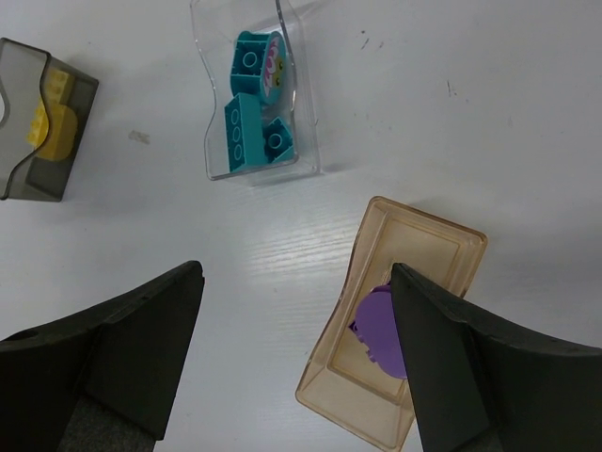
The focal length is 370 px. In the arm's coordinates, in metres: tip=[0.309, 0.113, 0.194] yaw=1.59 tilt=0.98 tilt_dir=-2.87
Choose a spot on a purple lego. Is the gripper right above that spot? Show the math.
Purple lego: pixel (374, 329)
Going straight down, the gripper lands at: (377, 259)
Error right in the image ≈ 0.007 m
Error up in the image ≈ -0.048 m
Image right, in the arm's axes = (cos(yaw), sin(yaw)) = (cos(1.59), sin(1.59)) = (-0.019, 1.000)
Image up, in the arm's axes = (-sin(yaw), cos(yaw)) = (-1.000, -0.019)
Move = error right × image right + error up × image up = 0.007 × (-0.019, 1.000) + (-0.048) × (-1.000, -0.019) = (0.048, 0.008) m
Target = tip + move = (0.309, 0.113) + (0.048, 0.008) = (0.357, 0.121) m
Distance to move = √(0.048² + 0.008²) = 0.049 m
Lined up (within 0.02 m)? 0.049 ≥ 0.02, so no
